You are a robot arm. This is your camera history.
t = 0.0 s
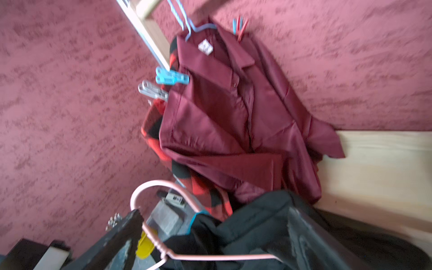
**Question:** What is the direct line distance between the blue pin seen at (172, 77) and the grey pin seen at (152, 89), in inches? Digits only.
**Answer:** 1.6

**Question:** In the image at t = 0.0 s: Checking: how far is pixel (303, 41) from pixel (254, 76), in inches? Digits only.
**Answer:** 5.6

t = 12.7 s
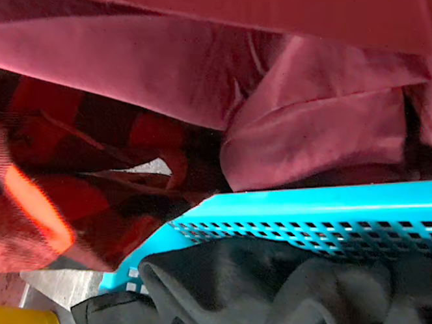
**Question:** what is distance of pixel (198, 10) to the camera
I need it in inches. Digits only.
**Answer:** 6.0

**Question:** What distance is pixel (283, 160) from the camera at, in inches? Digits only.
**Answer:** 10.4

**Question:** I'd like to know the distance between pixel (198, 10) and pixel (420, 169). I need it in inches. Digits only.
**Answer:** 6.8

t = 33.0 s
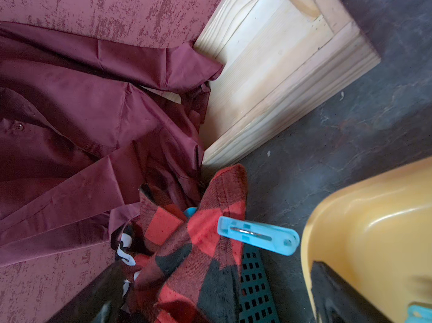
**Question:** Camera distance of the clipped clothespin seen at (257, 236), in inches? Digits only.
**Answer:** 5.4

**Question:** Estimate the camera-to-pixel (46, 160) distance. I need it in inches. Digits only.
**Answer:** 12.3

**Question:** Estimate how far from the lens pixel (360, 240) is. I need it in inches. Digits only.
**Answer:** 6.9

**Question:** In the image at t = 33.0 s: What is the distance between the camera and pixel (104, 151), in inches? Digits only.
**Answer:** 14.6

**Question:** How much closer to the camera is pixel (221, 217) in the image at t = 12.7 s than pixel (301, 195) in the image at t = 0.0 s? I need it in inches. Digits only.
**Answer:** 3.1

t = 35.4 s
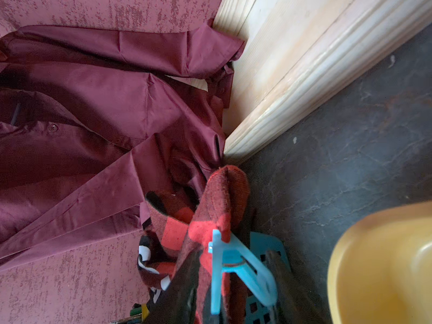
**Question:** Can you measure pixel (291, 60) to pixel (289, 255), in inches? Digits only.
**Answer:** 8.6

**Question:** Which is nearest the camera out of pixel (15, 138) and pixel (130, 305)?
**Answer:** pixel (15, 138)

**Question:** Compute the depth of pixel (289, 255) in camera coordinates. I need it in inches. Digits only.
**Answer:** 8.2

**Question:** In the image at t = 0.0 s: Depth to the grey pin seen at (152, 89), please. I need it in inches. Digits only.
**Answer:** 10.1

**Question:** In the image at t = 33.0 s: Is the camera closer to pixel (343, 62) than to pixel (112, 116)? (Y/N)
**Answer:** Y.

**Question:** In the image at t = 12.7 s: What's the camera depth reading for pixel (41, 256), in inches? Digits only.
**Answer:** 7.0

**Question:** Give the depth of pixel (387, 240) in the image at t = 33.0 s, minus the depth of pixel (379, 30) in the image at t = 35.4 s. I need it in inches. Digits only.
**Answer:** 2.1

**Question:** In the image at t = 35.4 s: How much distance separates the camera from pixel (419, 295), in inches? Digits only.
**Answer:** 4.2

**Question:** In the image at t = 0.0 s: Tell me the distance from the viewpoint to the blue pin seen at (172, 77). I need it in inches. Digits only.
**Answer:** 10.3

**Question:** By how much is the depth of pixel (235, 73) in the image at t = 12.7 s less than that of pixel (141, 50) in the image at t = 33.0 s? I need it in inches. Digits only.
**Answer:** 6.9

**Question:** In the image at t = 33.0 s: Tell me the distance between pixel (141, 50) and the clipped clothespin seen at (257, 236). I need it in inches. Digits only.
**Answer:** 16.7

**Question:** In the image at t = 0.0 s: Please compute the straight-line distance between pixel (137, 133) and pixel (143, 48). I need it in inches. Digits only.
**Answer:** 14.3

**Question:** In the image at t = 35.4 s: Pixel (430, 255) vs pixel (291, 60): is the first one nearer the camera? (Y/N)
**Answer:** Y.

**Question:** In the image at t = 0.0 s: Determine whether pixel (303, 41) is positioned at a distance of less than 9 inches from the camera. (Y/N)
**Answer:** N.

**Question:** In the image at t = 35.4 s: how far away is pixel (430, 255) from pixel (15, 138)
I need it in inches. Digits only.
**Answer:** 18.8

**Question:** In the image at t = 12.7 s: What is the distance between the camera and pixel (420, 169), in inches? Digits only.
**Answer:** 10.3

